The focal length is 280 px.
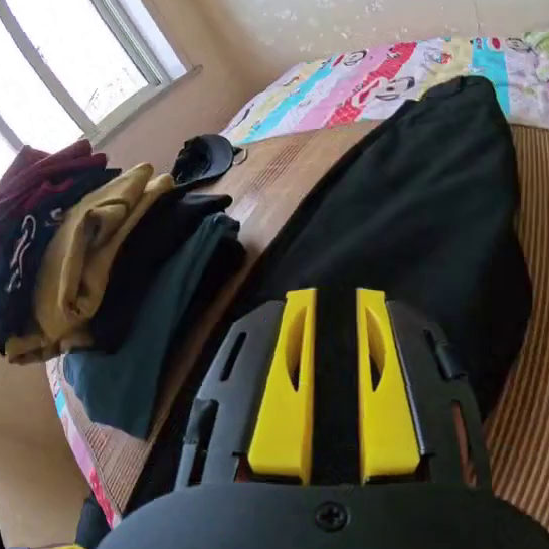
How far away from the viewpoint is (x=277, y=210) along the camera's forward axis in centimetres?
51.8

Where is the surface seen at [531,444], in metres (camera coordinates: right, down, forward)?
(0.199, 0.136, 0.134)

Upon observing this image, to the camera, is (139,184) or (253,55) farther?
(253,55)

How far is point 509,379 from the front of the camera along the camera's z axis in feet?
0.574

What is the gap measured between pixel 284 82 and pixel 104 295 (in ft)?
4.202

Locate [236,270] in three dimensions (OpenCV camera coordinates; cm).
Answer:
(-6.2, -0.6, 46.1)

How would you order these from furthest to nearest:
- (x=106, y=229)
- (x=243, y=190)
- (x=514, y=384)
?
(x=243, y=190), (x=106, y=229), (x=514, y=384)

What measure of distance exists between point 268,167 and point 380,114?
0.961ft

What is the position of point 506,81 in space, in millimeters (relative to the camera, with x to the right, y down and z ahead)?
(549, -519, 461)

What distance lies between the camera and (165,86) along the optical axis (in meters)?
1.366

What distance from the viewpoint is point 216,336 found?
0.391 meters

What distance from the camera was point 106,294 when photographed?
34.1 cm

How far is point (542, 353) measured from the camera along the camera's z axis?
169 millimetres

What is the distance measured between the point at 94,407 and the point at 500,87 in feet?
3.428

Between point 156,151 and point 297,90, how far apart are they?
81.3 centimetres

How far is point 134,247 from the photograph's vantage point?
0.379 metres

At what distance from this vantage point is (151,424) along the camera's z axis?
1.180ft

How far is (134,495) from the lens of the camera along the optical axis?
0.300m

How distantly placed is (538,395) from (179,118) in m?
1.793

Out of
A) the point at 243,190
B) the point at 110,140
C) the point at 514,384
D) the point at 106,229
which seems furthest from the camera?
the point at 110,140

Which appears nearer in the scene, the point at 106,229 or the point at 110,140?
the point at 106,229

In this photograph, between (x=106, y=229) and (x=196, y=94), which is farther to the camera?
(x=196, y=94)

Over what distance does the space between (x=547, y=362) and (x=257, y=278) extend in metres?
0.372
